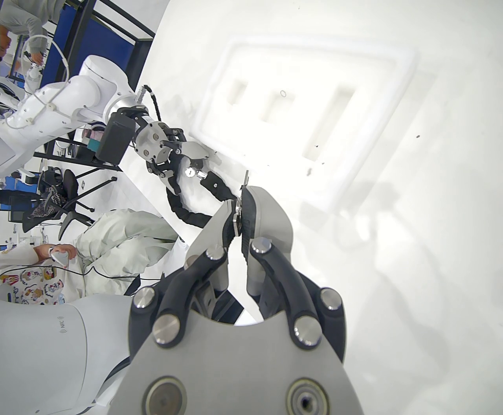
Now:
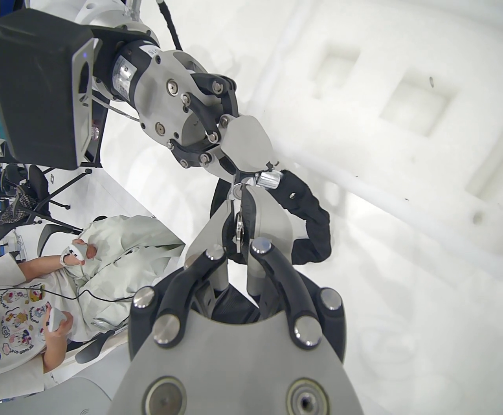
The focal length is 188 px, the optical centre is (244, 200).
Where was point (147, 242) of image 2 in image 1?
[147, 233]
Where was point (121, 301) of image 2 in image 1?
[117, 279]
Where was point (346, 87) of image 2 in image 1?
[243, 103]
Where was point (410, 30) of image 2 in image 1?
[277, 65]
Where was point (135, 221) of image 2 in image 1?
[140, 215]
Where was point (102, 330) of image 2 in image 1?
hidden
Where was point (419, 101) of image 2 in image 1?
[279, 107]
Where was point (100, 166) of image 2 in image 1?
[120, 170]
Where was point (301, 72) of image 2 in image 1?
[223, 95]
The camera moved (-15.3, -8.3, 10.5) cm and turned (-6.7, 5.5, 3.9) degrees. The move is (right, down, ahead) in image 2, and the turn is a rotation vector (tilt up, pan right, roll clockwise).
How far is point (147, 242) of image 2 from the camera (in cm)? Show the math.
Match in image 1: (147, 233)
Lens distortion: small
Corrected for the turn = (147, 233) rotated by (6.7, -5.5, -3.9) degrees = (127, 219)
Shift in y = 219 - 242 = -23 px
Pixels from centre = 219 - 200 = 19 px
Depth = (focal length * move down - pixels from centre * move ahead) / shift = (188 * (-8.3) - 19 * 10.5) / (-23) = (-1560.4 - 199.5) / (-23) = -1759.9 / (-23) = 76.5 cm
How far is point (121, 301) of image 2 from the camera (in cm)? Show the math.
Match in image 1: (117, 279)
Lens distortion: small
Corrected for the turn = (117, 279) rotated by (6.7, -5.5, -3.9) degrees = (101, 268)
Shift in y = 268 - 301 = -33 px
Pixels from centre = 268 - 200 = 68 px
Depth = (focal length * move down - pixels from centre * move ahead) / shift = (188 * (-8.3) - 68 * 10.5) / (-33) = (-1560.4 - 714) / (-33) = -2274.4 / (-33) = 68.9 cm
